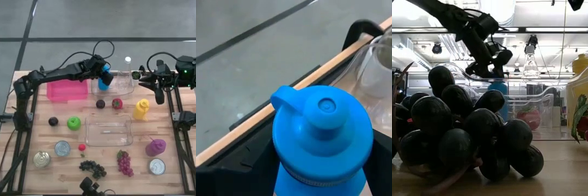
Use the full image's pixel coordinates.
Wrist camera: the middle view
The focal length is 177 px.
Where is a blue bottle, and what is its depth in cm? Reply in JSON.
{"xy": [322, 128], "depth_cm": 6.8}
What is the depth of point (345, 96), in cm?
8.7
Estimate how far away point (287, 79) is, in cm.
135.5
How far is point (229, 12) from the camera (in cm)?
170.4
